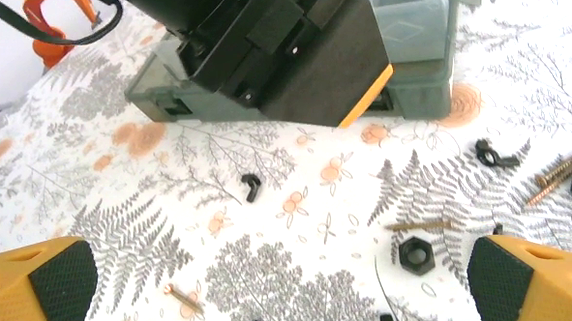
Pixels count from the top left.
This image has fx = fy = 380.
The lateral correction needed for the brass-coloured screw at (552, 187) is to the right.
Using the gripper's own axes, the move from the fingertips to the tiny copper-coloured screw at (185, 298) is 65 millimetres left, 153 millimetres down and 106 millimetres forward.
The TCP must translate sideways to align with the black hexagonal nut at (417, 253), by 76 millimetres right.
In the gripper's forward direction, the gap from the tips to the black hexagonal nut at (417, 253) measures 89 millimetres.
